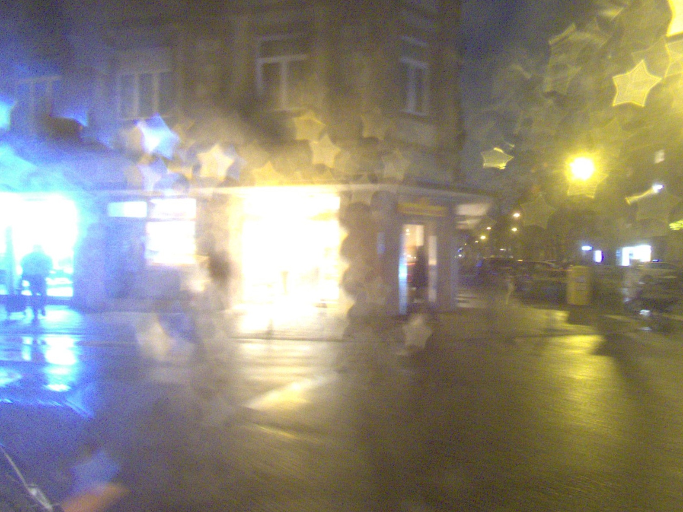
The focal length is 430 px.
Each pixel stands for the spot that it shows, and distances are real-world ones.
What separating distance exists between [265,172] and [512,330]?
7039 millimetres

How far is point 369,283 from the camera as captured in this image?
1039 centimetres

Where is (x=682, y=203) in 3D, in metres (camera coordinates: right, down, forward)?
(30.10, -4.47, 36.90)

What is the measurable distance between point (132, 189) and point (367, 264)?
6.06m

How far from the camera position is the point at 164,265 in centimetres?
1187

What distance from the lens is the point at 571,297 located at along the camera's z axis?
15.1 meters

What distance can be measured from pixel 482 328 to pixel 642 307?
17.8ft

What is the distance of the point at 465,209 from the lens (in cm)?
1335

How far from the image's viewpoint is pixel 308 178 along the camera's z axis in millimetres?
9564

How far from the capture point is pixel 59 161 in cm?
1260

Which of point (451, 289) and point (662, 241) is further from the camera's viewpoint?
point (662, 241)

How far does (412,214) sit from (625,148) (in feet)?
33.7

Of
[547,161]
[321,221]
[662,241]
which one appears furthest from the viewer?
[662,241]

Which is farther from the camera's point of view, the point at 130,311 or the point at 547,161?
the point at 547,161

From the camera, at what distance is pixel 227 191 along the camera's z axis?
10.5 m

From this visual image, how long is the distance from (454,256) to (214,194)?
6466 mm

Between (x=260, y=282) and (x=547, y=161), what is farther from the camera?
(x=547, y=161)

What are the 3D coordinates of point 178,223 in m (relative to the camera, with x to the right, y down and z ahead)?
(-4.34, -0.85, 11.66)

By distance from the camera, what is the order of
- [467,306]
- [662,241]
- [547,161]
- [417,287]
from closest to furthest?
1. [417,287]
2. [467,306]
3. [547,161]
4. [662,241]

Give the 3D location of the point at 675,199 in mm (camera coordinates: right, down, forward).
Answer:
(30403, -5012, 38157)

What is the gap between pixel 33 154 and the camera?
1246 cm

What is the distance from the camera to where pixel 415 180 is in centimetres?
940

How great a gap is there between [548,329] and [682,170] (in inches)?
1518
